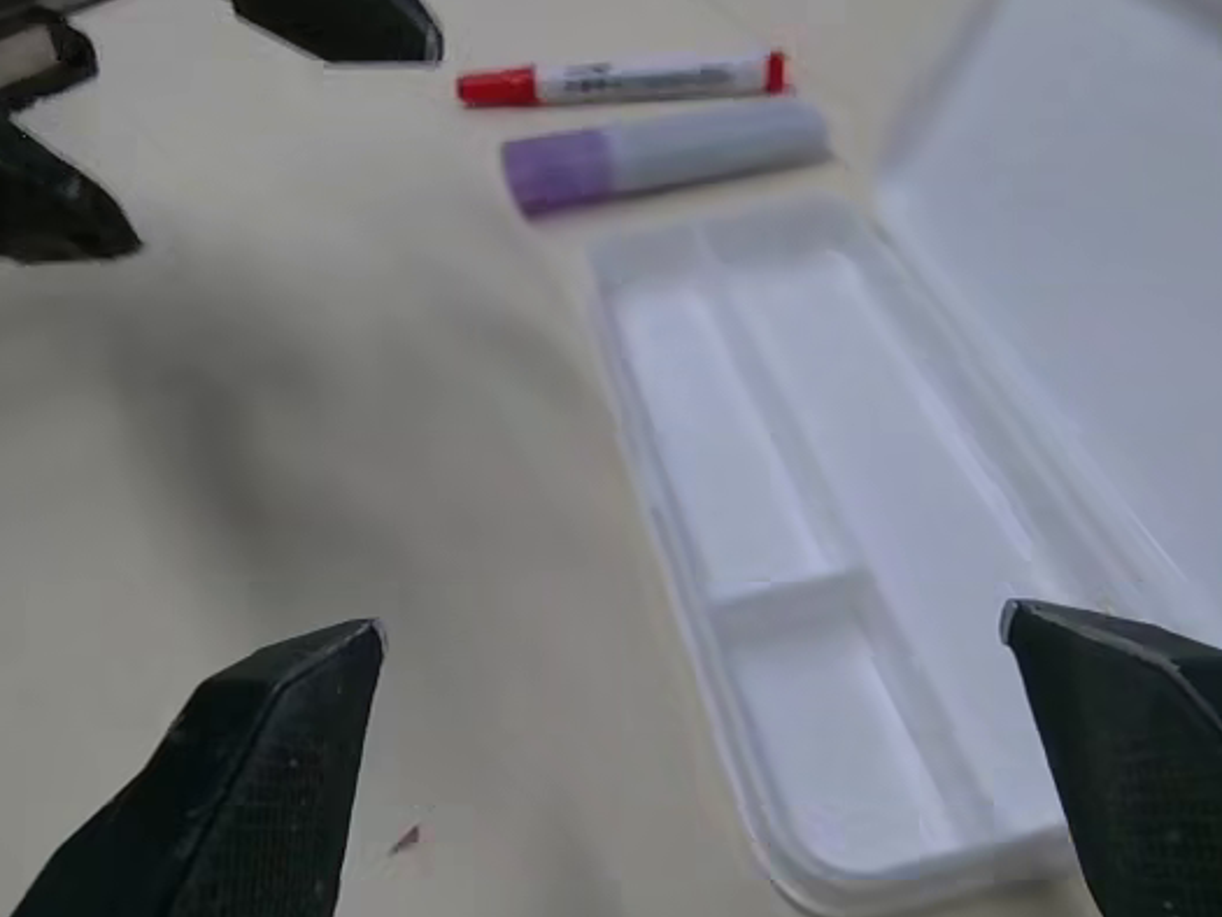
The longest measurement of the lilac marker at (664, 159) is around 11 cm.
The span of the lilac marker at (664, 159) from edge to edge is 3 cm.
The red marker at (622, 82) and the lilac marker at (664, 159) sit about 7 cm from each other.
Seen from the camera, the red marker at (622, 82) lies at a depth of 35 cm.
